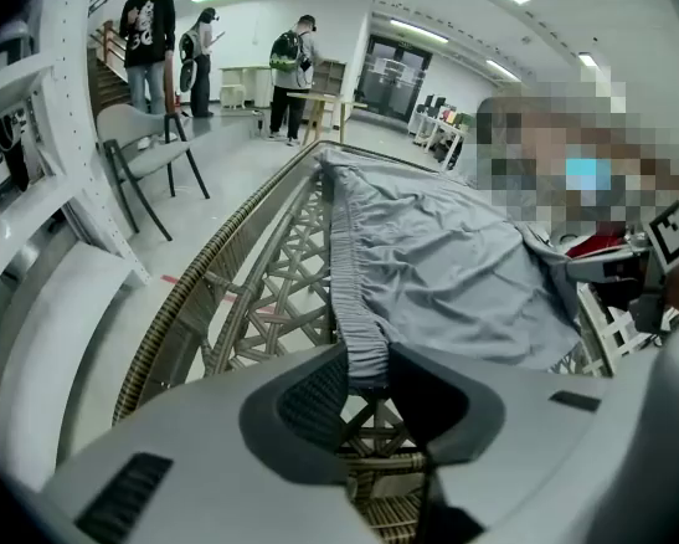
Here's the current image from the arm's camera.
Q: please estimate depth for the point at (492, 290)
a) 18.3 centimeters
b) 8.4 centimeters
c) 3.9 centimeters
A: a) 18.3 centimeters
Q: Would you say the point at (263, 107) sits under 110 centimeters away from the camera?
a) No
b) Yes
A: a) No
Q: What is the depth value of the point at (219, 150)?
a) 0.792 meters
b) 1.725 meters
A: b) 1.725 meters
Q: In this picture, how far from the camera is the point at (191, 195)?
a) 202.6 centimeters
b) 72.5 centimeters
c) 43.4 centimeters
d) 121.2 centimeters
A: d) 121.2 centimeters
